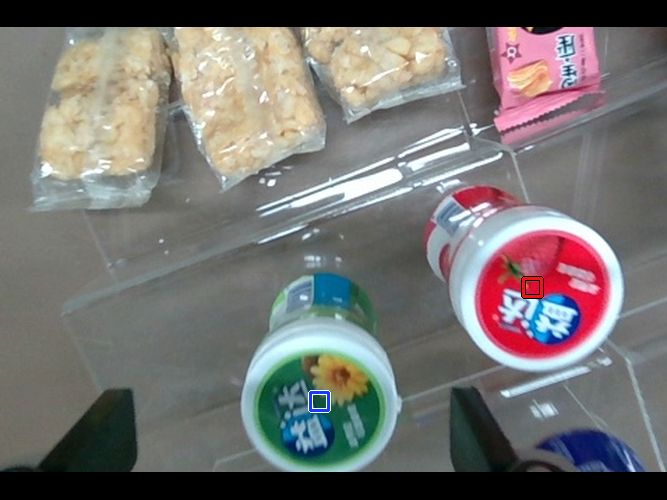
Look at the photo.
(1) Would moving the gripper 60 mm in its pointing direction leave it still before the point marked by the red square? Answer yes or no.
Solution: No.
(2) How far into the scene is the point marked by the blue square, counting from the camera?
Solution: 185 mm.
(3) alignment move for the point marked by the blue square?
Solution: Right: 5 mm; down: 17 mm.
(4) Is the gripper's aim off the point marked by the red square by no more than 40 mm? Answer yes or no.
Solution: No.
